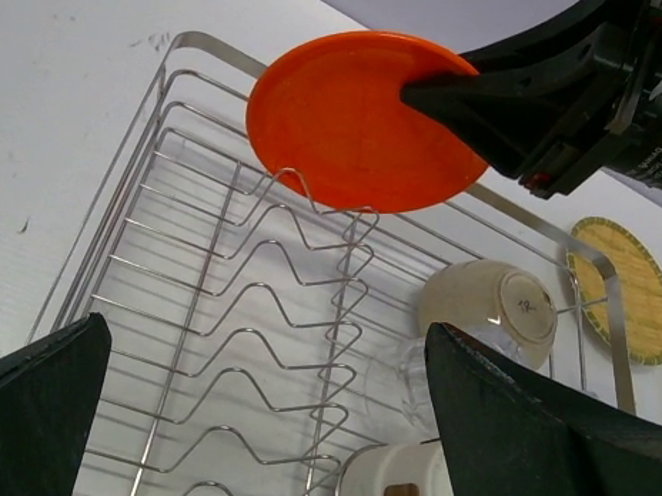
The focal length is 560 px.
Query: To line up with the orange plate at pixel <328, 119>, should the gripper slide right or left? Format: JSON
Result: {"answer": "right"}
Query: Which sideways move, left or right, lines the gripper up with the dish rack at pixel <250, 301>? Format: JSON
Result: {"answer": "left"}
Query: Moving forward 9.9 centimeters, would the gripper's fingertips go farther than the orange plate at pixel <328, 119>? Format: JSON
Result: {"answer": false}
